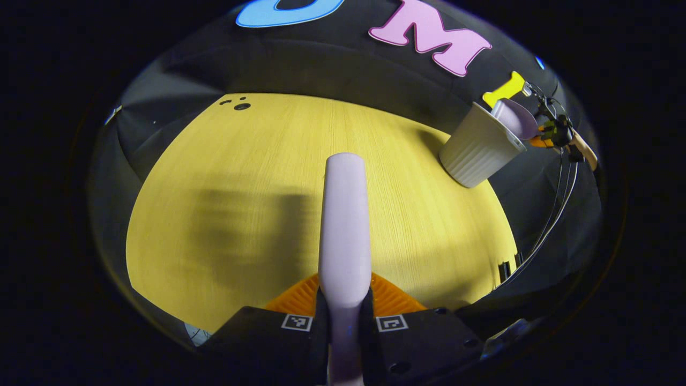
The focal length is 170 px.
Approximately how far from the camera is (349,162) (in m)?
0.150

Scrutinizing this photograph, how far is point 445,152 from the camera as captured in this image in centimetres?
48.1

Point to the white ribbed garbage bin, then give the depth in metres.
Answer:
[479, 147], 0.350 metres

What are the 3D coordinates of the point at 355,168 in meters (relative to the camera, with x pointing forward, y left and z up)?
(0.149, -0.011, 0.028)

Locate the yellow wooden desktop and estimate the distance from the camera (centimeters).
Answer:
(224, 215), 23.4 centimeters

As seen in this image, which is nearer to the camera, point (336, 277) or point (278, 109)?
point (336, 277)

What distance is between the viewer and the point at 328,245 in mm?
114

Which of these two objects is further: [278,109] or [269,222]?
[278,109]

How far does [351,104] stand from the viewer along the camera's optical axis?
584 mm

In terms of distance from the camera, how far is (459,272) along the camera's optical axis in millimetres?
272

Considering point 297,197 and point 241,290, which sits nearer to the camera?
point 241,290

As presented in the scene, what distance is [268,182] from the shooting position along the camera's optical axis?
0.293m

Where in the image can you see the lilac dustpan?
[514,118]

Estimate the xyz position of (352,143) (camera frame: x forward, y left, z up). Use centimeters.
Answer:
(42.1, -2.7, 15.3)

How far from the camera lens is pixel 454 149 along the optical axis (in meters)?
0.437

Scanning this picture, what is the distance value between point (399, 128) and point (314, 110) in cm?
30.6

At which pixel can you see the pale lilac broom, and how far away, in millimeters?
(343,225), 120 millimeters

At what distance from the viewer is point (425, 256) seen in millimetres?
280

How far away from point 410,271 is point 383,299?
202mm

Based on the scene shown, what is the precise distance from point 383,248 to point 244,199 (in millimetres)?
256

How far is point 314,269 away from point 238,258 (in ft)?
0.378

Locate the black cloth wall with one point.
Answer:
[332,64]
